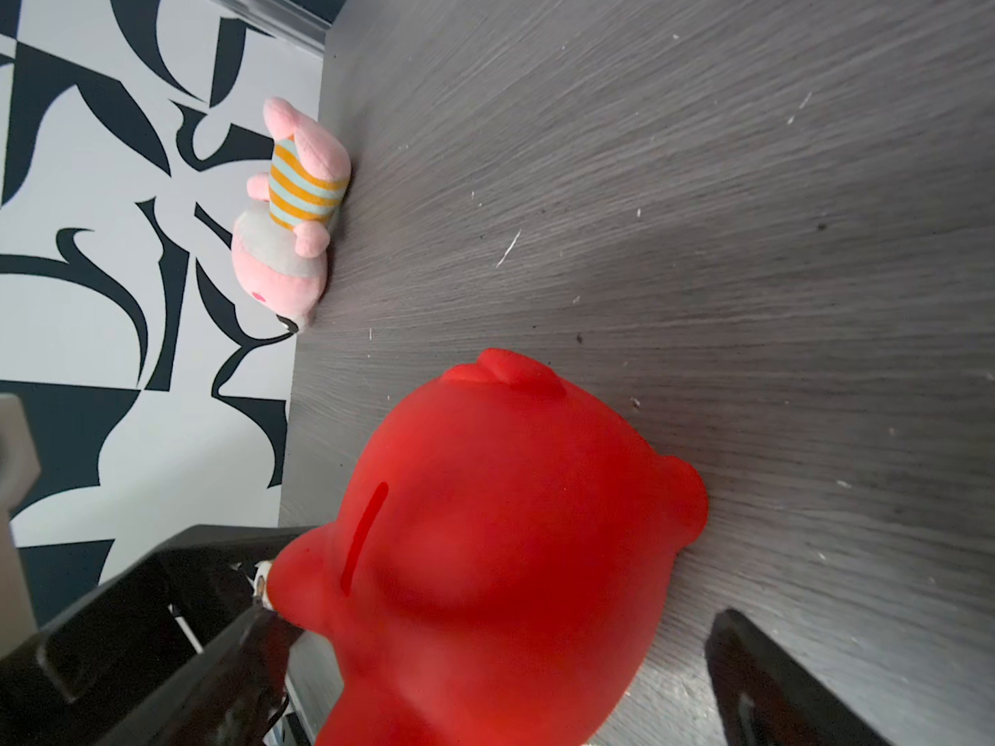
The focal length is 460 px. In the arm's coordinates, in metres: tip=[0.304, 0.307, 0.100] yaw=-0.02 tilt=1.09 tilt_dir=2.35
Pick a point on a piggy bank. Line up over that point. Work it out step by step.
Piggy bank: at (478, 584)
Going straight down, the gripper lands at: (565, 617)
Error right in the picture ≈ -0.009 m
Error up in the picture ≈ 0.007 m
Picture right, in the arm's axes = (cos(yaw), sin(yaw)) = (cos(-0.02), sin(-0.02)) = (1.000, -0.020)
Picture up, in the arm's axes = (-sin(yaw), cos(yaw)) = (0.020, 1.000)
Move = error right · picture right + error up · picture up = -0.009 · (1.000, -0.020) + 0.007 · (0.020, 1.000) = (-0.009, 0.007) m
Goal = tip + move = (0.304, 0.307) + (-0.009, 0.007) = (0.295, 0.314) m
Distance to move = √((-0.009)² + 0.007²) = 0.011 m
Lined up to begin with (within 0.02 m)? 0.011 < 0.02, so yes
